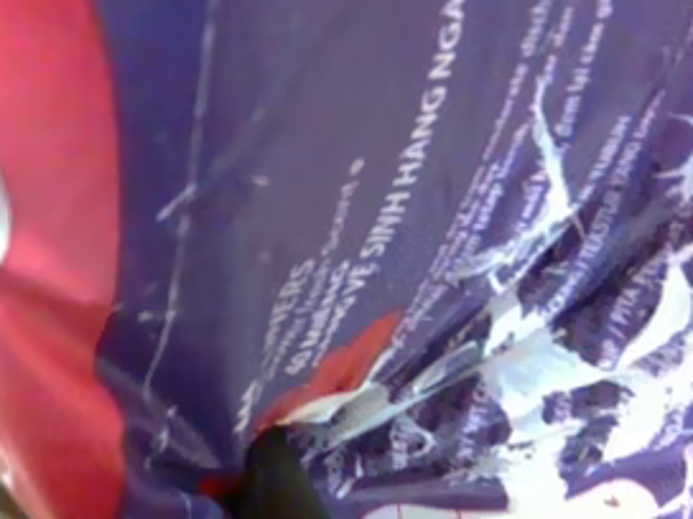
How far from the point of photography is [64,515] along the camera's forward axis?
0.067 m

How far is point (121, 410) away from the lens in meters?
0.074

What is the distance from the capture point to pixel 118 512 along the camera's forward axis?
6.9 centimetres

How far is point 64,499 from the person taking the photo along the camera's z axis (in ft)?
0.226

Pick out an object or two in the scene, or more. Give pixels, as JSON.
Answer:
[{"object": "crinkled purple plastic packet", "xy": [424, 67]}]
